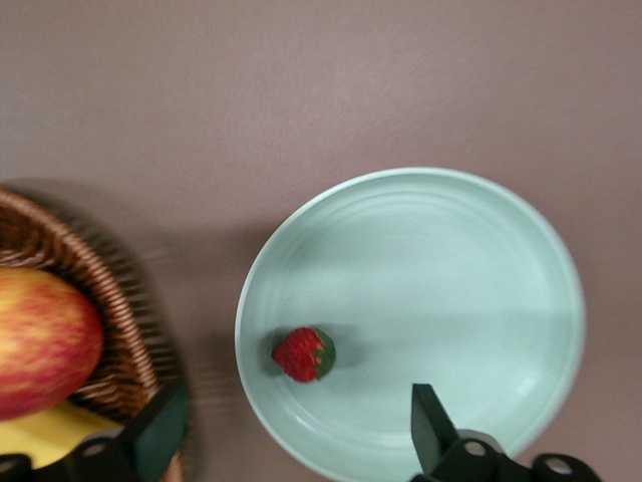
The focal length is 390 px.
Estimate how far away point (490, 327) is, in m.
0.242
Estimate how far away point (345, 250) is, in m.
0.232
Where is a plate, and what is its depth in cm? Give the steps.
Position in the image: (451, 271)
Endpoints: (236, 363), (579, 282)
Span in the image = sqrt((579 - 236)^2 + (363 - 282)^2) = 352 px
Physical span ≈ 19.8 cm
Depth = focal length * physical span / span in the image = 390 * 19.8 / 352 = 21.9 cm
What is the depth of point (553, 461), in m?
0.098
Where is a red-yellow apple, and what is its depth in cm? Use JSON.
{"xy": [40, 341], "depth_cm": 17.8}
